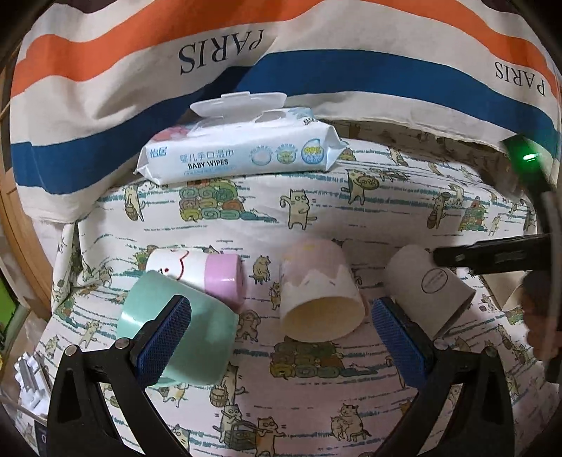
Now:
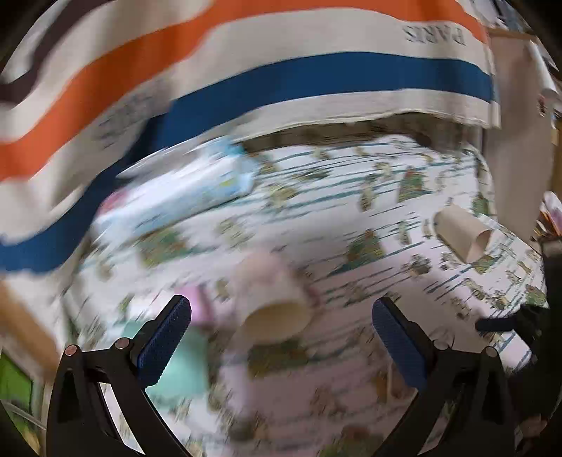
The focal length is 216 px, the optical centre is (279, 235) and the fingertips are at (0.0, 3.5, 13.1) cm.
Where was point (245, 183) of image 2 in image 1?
[329, 158]
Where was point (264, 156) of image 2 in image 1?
[344, 142]
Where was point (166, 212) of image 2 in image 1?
[233, 159]
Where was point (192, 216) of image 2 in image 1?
[260, 175]
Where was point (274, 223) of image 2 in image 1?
[345, 211]
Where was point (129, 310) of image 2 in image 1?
[147, 263]
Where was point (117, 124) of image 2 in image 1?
[201, 54]
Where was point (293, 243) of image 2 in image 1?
[356, 239]
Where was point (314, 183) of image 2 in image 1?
[394, 182]
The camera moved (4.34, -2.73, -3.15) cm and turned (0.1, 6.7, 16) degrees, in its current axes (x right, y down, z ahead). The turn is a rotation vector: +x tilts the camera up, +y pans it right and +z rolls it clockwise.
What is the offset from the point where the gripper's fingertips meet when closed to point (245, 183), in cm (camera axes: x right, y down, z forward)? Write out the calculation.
Same point in image 1: (329, 158)
Lens distortion: too large to triangulate
Estimated depth ≈ 24.1 cm
Right of the camera = (x − centre x) × depth ÷ focal length = (245 − 279) × 24.1 ÷ 216 = -3.8 cm
Down from the camera = (y − centre y) × depth ÷ focal length = (183 − 235) × 24.1 ÷ 216 = -5.8 cm
From the fingertips = (right, down, depth) − fingertips = (-3.8, -5.8, 24.1) − (0.0, 3.5, 13.1) = (-3.8, -9.3, 11.0) cm
Between the fingers? no
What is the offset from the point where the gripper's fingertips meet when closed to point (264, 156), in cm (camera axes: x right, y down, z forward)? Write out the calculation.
Same point in image 1: (344, 142)
Lens distortion: too large to triangulate
Estimated depth ≈ 33.5 cm
Right of the camera ≈ -2.5 cm
Down from the camera ≈ -12.8 cm
From the fingertips = (right, down, depth) − fingertips = (-2.5, -12.8, 33.5) − (0.0, 3.5, 13.1) = (-2.5, -16.3, 20.4) cm
Between the fingers? no
